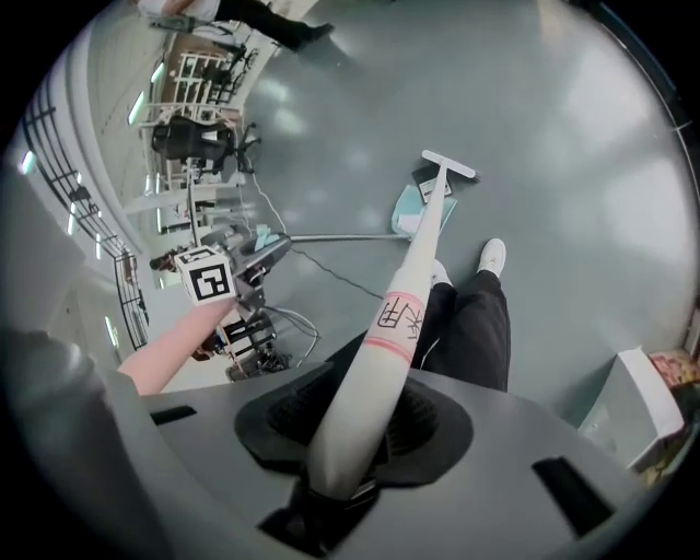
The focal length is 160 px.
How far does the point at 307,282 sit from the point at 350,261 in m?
0.583

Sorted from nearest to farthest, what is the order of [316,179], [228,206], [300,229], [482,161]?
[482,161]
[316,179]
[300,229]
[228,206]

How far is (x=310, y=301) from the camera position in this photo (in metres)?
1.575

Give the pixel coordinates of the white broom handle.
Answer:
(383, 360)

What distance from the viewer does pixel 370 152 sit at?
791 millimetres

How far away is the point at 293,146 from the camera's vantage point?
1.132 meters

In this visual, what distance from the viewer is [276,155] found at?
1.313 metres

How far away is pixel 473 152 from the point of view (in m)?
0.508

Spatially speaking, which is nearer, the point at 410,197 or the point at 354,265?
the point at 410,197

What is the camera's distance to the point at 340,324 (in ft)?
4.540

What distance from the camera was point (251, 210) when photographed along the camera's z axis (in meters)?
1.881

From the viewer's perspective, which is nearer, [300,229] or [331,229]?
[331,229]

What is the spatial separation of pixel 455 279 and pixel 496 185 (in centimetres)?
46.3

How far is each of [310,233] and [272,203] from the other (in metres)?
0.694

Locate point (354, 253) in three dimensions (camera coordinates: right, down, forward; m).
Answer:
(0.006, -0.182, 1.070)

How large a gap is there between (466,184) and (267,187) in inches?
71.91

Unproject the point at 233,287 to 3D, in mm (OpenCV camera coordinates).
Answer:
(-186, 9, 222)

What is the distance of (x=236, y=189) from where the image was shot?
80.51 inches
